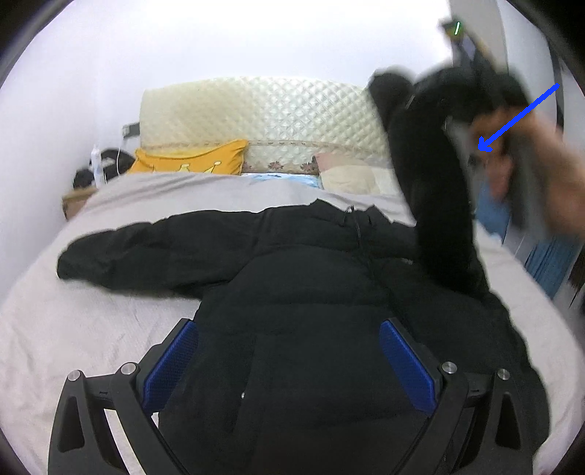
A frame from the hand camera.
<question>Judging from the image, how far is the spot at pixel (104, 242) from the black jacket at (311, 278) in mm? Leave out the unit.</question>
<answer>434</answer>
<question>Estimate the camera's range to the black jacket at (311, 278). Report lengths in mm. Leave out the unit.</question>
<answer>337</answer>
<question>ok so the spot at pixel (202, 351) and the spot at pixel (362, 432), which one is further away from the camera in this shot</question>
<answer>spot at pixel (202, 351)</answer>
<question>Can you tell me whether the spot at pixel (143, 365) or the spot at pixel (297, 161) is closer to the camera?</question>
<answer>spot at pixel (143, 365)</answer>
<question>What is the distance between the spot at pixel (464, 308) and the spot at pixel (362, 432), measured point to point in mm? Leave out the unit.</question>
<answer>279</answer>
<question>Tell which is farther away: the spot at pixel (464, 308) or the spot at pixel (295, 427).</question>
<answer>spot at pixel (464, 308)</answer>
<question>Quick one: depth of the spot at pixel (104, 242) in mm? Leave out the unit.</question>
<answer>360</answer>
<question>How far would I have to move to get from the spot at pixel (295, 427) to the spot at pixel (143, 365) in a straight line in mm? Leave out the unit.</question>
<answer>162</answer>
